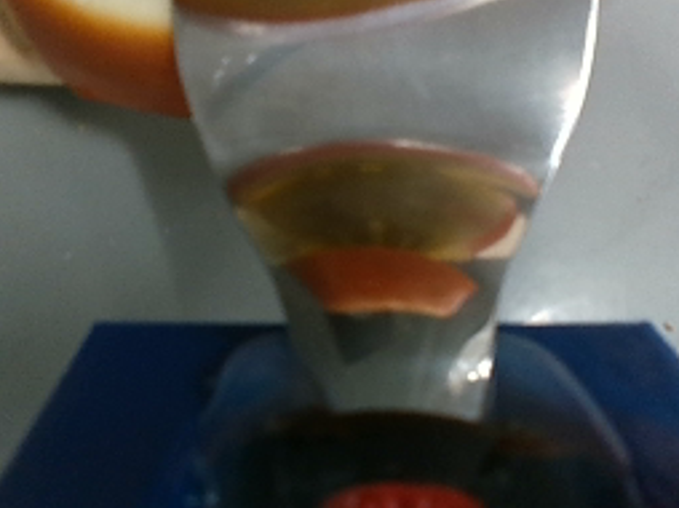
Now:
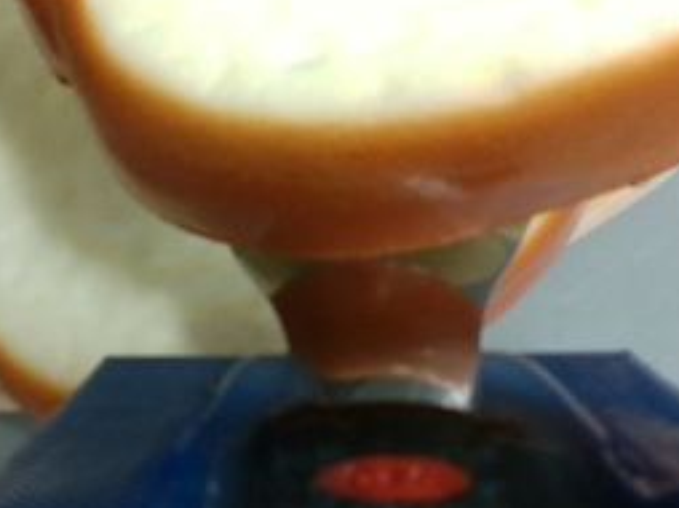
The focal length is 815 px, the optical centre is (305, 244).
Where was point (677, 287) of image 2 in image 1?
out of view
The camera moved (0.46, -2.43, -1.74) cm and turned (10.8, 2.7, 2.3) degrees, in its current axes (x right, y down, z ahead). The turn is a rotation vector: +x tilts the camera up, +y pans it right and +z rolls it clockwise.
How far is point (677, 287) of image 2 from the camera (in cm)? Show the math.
In image 1: out of view, so can't triangulate
Depth: about 14.5 cm
